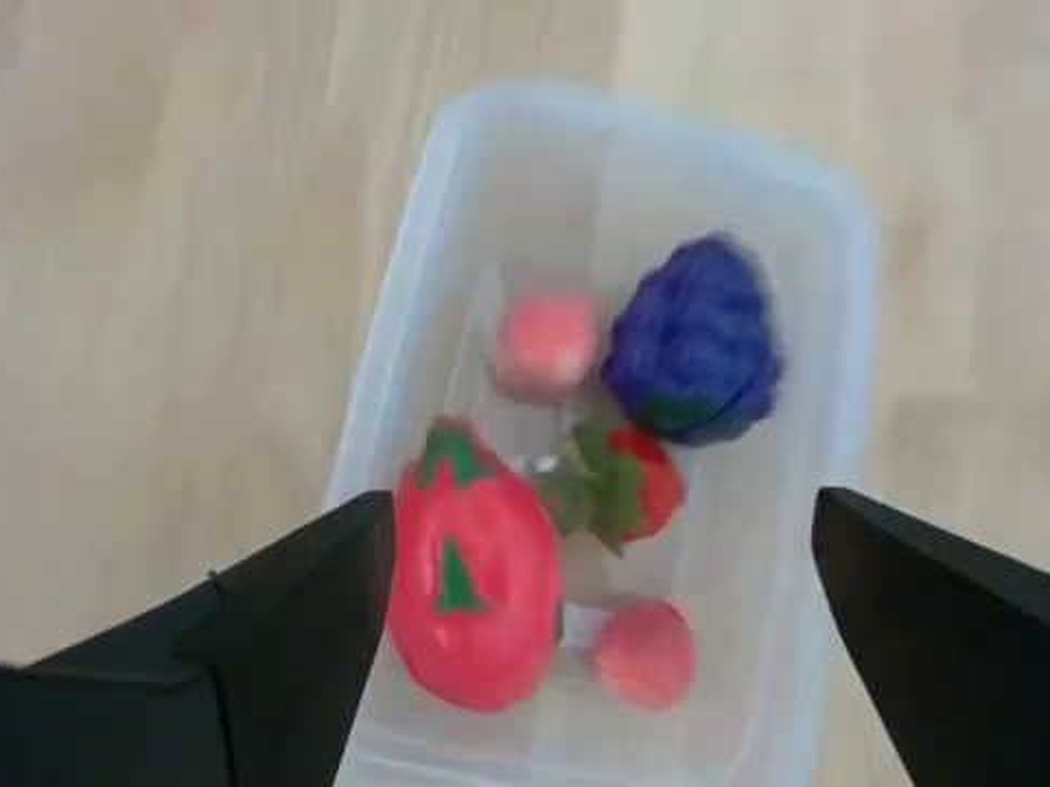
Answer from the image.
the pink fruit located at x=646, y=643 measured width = 2.8 centimeters
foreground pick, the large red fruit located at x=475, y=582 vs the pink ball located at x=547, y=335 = the large red fruit
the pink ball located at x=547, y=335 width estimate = 2.8 centimeters
